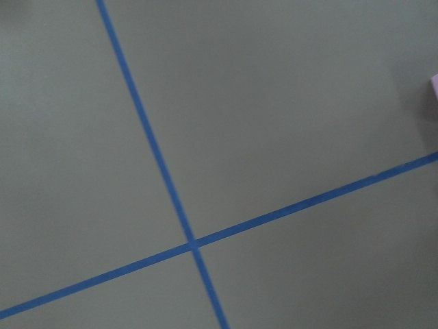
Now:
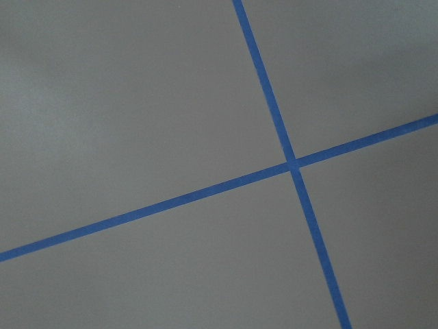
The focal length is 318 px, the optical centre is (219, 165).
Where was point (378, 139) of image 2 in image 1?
[263, 220]
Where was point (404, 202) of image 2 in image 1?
[286, 274]
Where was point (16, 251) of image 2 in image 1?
out of view
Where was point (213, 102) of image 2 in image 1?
[122, 191]
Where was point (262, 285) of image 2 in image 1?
out of view
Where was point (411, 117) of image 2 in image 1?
[290, 200]
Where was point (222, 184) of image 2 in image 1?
[133, 264]
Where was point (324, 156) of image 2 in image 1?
[219, 237]
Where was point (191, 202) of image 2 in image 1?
[107, 282]
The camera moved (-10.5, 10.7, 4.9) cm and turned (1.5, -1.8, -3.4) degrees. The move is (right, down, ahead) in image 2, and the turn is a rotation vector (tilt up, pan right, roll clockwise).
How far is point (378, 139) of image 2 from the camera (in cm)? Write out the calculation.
In image 1: (263, 220)
Lens distortion: small
With the camera's turn undone = (263, 220) rotated by (-1.5, 1.8, 3.4) degrees = (270, 232)
Shift in x = 270 - 378 = -108 px
Pixels from centre = 270 - 219 = 51 px
Depth = (focal length * move right - pixels from centre * move ahead) / shift = (318 * (-10.5) - 51 * 4.9) / (-108) = (-3339 - 249.9) / (-108) = -3588.9 / (-108) = 33.2 cm
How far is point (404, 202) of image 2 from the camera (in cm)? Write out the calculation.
In image 1: (286, 274)
Lens distortion: small
With the camera's turn undone = (286, 274) rotated by (-1.5, 1.8, 3.4) degrees = (290, 288)
Shift in x = 290 - 404 = -114 px
Pixels from centre = 290 - 219 = 71 px
Depth = (focal length * move right - pixels from centre * move ahead) / shift = (318 * (-10.5) - 71 * 4.9) / (-114) = (-3339 - 347.9) / (-114) = -3686.9 / (-114) = 32.3 cm
